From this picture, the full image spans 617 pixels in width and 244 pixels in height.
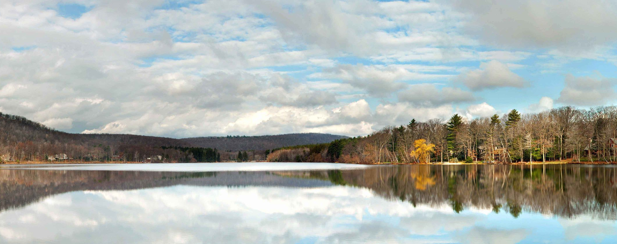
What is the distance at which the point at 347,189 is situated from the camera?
1805 inches

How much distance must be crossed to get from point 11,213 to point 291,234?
1646 centimetres

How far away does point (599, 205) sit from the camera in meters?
30.0

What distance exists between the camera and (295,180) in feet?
197

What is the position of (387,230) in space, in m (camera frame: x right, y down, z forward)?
(3.05, 4.12, 22.71)

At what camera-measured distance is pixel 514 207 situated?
3044 cm

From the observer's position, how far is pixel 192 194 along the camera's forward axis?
41.7m

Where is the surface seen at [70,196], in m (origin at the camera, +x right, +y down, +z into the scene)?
(-15.95, 5.06, 42.04)

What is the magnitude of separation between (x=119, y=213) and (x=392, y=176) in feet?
155

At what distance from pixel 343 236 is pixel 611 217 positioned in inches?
487

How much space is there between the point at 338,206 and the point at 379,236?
428 inches

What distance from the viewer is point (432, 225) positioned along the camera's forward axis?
78.9 feet

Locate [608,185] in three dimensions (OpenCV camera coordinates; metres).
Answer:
(23.48, 4.96, 45.72)

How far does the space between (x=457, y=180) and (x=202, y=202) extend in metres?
32.7

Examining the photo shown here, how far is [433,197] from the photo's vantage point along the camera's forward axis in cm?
3835

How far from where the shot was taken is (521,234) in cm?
2107

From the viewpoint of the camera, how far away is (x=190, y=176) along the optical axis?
253ft
